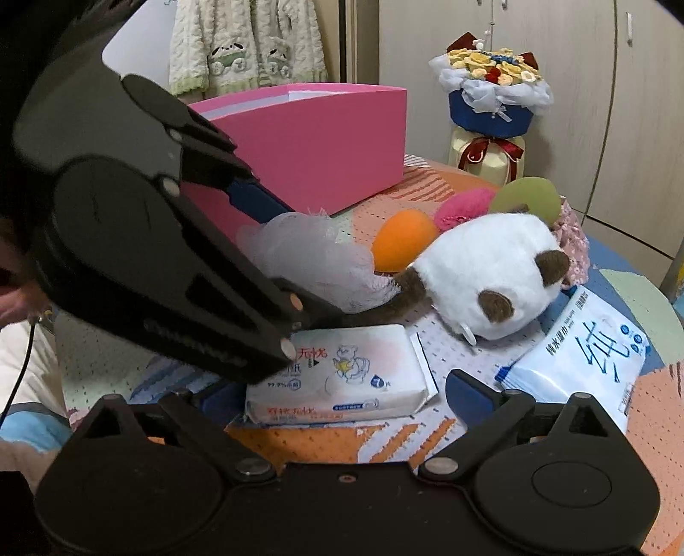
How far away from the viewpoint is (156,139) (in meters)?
0.093

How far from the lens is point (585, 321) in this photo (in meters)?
0.156

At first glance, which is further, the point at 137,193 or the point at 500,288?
the point at 500,288

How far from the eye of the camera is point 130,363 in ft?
0.522

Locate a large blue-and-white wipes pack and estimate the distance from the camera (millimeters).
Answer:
[576, 364], 131 millimeters

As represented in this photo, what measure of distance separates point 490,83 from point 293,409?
654mm

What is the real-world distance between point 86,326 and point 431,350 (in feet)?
0.790

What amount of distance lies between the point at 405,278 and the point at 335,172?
135 millimetres

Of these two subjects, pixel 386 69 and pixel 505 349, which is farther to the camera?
pixel 386 69

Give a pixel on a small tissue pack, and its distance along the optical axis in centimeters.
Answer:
(337, 377), 13.5 centimeters

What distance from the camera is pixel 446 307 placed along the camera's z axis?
162mm

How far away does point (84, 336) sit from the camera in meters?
0.172

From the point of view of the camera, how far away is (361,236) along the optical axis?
0.258 metres

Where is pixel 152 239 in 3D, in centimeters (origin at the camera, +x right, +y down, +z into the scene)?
(-4.9, -1.6, 7.0)

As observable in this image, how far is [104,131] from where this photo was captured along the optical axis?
65 millimetres

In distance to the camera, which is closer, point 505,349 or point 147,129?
point 147,129

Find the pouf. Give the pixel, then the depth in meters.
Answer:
(308, 261), 0.149 meters

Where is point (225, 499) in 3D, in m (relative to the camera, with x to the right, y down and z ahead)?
(-0.021, 0.035, 0.045)

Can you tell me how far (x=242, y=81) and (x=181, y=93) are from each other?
0.655 ft

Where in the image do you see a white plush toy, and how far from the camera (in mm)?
(487, 273), 141 mm

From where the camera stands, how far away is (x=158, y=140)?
9.4cm
